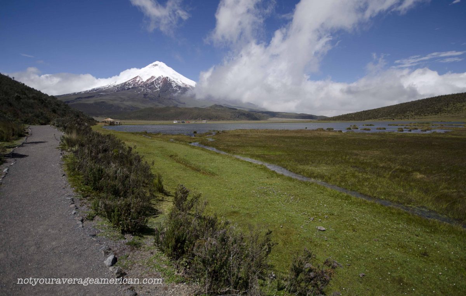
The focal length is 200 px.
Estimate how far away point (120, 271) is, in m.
5.023
